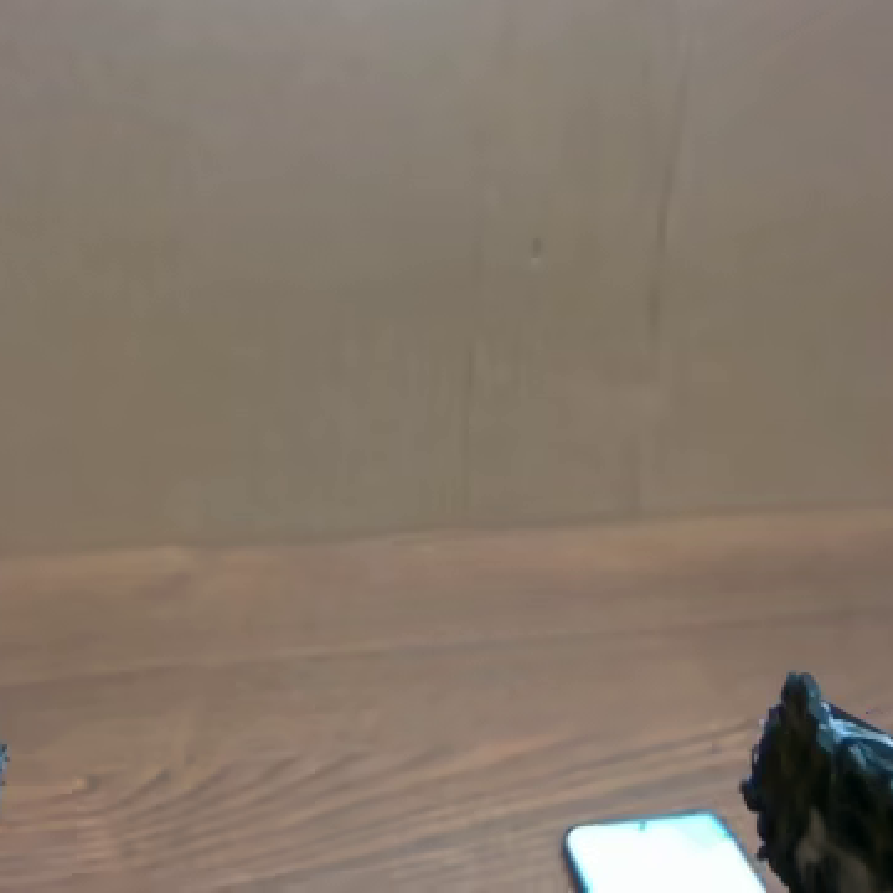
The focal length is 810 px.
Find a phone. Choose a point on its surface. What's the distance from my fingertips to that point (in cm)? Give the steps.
Where the fingertips would meet: at (382, 734), depth: about 9.5 cm
Phone: at (663, 854), depth: about 34.9 cm
Ahead = object depth - fingertip depth = 34.9 - 9.5 = 25.4 cm
Right of the fingertips: about 11.9 cm
Down from the fingertips: about 14.3 cm
Straight-line distance = sqrt(ahead^2 + right^2 + down^2) = sqrt(25.4^2 + 11.9^2 + 14.3^2) = 31.5 cm
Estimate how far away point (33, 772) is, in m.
0.407
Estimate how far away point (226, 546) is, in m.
0.636
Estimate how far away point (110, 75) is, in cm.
53.4
